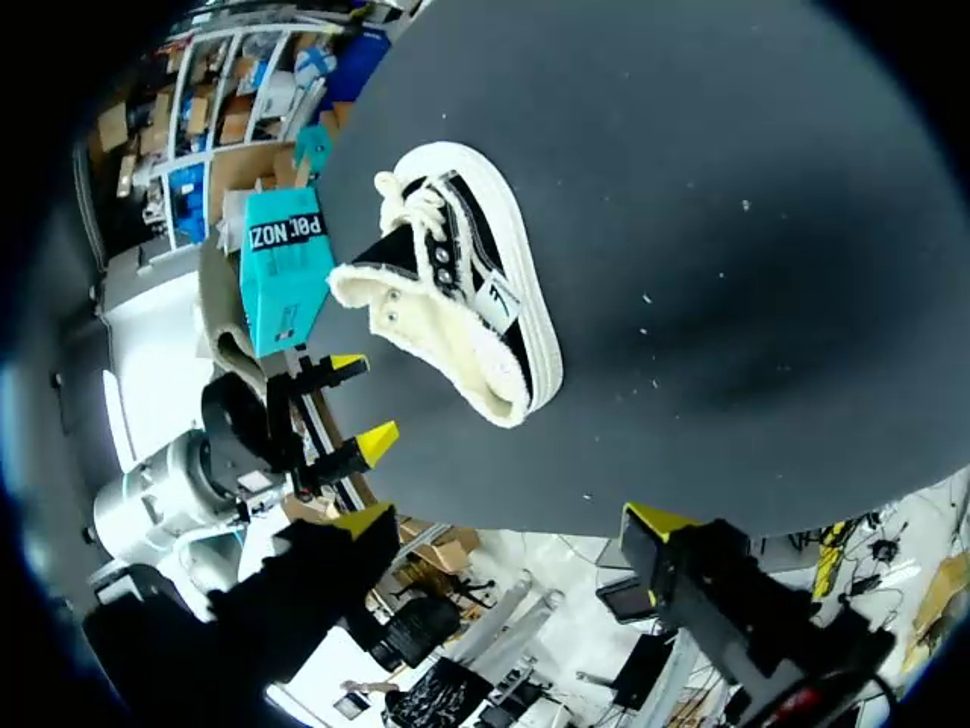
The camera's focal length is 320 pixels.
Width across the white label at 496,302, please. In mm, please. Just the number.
32

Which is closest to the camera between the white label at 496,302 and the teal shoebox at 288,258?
white label

